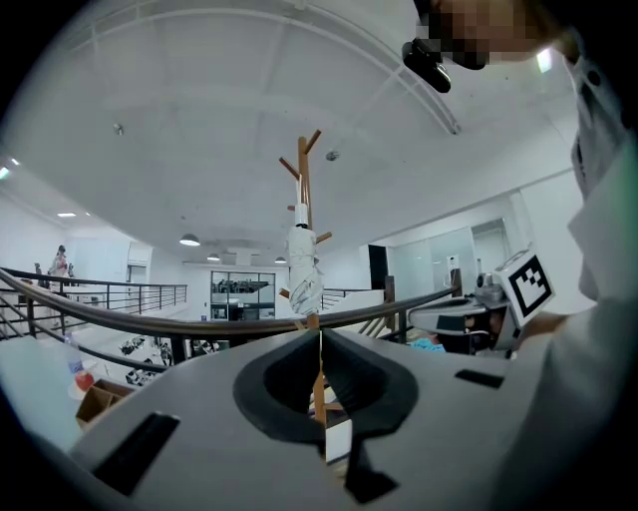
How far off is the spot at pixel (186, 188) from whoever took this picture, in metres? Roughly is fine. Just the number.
2.8
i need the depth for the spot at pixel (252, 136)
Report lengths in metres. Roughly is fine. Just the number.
2.2
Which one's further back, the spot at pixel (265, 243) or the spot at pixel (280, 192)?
spot at pixel (265, 243)
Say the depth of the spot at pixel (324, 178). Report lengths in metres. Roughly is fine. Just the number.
3.4
